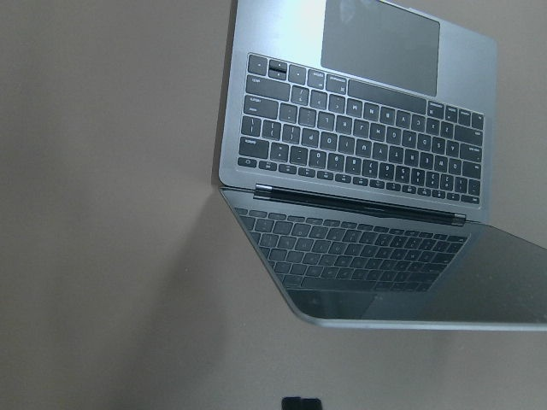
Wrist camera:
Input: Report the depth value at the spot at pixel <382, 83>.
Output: Its depth is about 15.7 inches.
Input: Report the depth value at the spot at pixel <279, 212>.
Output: Its depth is about 11.8 inches.
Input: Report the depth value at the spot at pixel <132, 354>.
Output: Its depth is about 12.5 inches.
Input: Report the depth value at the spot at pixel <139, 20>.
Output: Its depth is about 13.0 inches.
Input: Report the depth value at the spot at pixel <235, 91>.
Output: Its depth is about 13.6 inches.
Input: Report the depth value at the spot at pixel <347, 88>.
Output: Its depth is about 15.1 inches.
